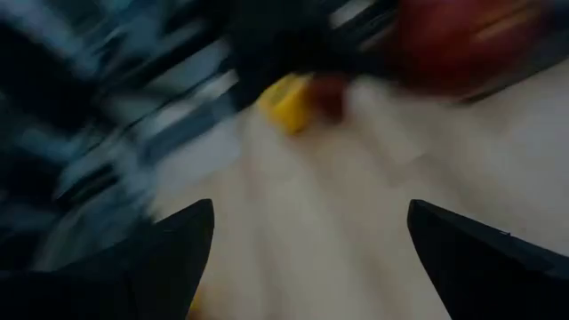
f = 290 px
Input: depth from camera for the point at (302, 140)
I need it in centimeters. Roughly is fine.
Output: 49 centimeters.
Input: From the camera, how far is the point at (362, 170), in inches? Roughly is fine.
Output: 16 inches.
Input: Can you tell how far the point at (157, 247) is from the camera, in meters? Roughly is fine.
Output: 0.07 meters.
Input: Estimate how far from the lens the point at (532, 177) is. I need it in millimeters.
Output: 313 millimeters.
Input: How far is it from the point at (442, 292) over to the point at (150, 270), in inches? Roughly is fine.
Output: 3 inches.
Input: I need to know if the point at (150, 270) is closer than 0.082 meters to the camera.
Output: Yes.
